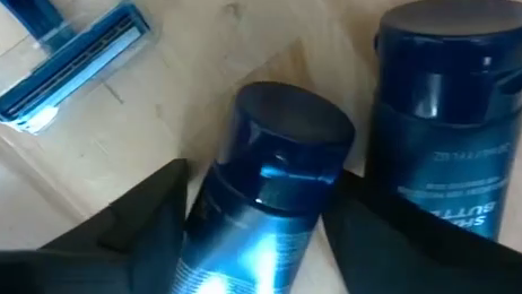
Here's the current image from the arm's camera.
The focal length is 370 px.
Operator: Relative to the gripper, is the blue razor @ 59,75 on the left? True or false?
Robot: True
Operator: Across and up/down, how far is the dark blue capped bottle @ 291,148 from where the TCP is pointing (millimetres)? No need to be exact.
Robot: right by 4 / up by 24
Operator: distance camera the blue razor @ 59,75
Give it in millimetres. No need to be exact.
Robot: 79
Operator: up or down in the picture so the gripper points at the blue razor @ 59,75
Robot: up
